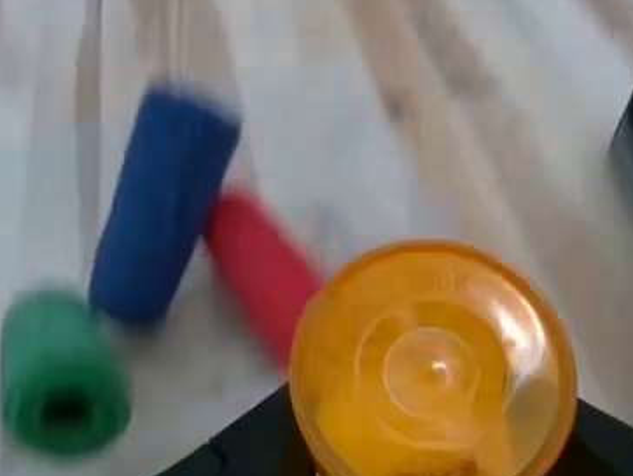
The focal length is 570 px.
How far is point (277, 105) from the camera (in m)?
0.364
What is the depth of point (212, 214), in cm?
26.0
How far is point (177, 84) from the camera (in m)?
0.377
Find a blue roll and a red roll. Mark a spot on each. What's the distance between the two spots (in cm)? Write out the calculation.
Blue roll: at (184, 132), depth ≈ 22.5 cm
Red roll: at (266, 272), depth ≈ 24.4 cm
Offset across the image ≈ 6.2 cm
Depth offset = 24.4 − 22.5 = 1.9 cm
Straight-line distance = √(offset across the image² + depth offset²) = √(6.2² + 1.9²) = 6.5 cm
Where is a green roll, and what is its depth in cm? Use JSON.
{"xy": [65, 384], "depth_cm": 17.2}
